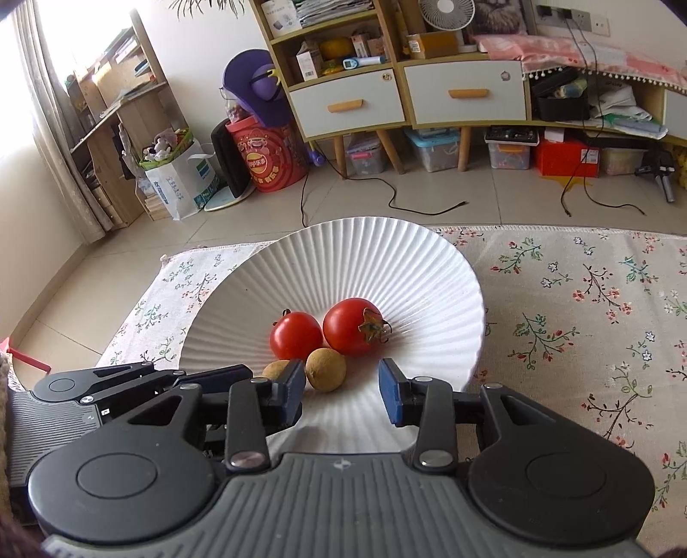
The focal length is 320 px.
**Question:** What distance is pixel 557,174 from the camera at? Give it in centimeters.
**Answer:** 81.1cm

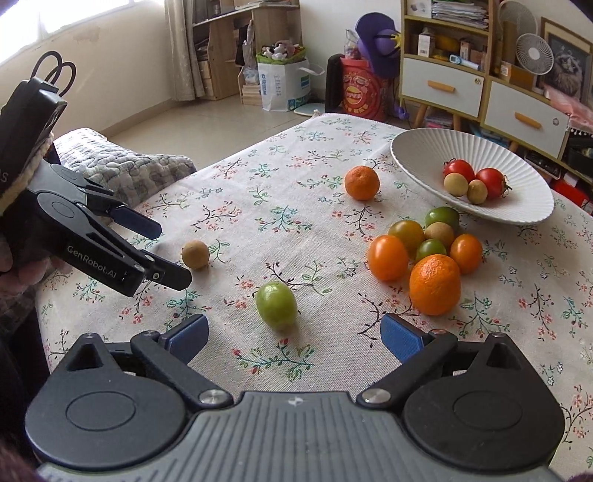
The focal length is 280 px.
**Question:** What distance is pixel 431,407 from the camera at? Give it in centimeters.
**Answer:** 4.8cm

